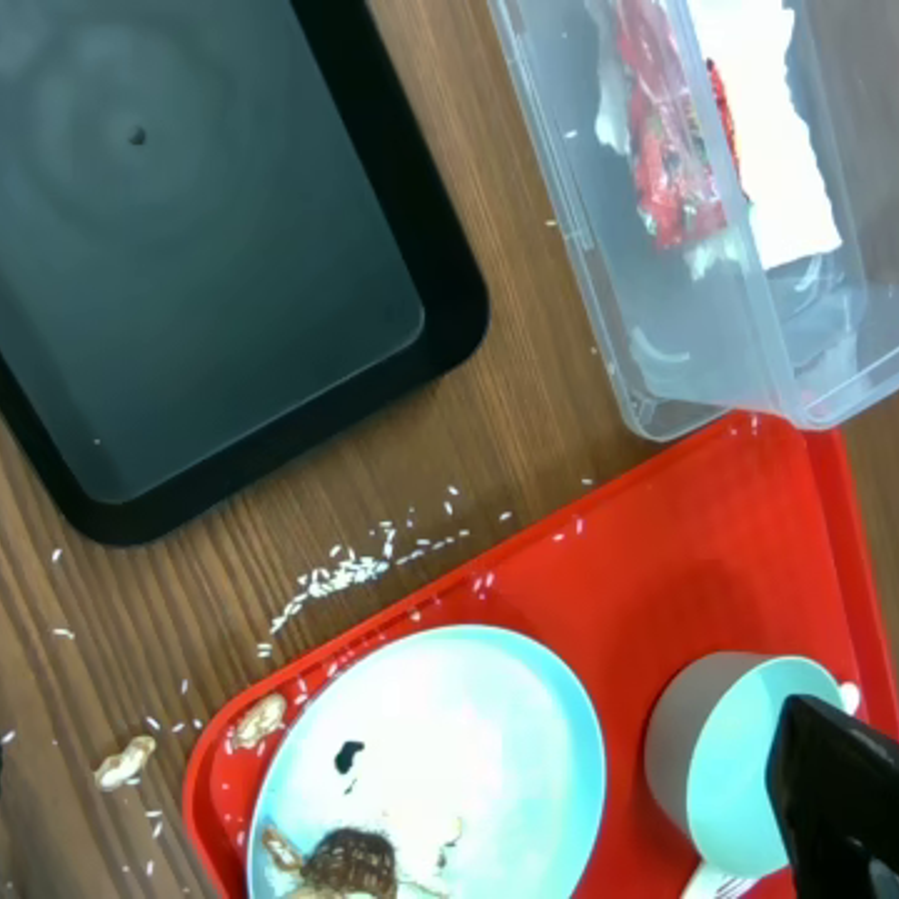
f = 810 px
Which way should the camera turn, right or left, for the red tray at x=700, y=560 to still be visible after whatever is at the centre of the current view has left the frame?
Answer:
right
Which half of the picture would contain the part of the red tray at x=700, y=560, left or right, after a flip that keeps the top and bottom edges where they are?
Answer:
left
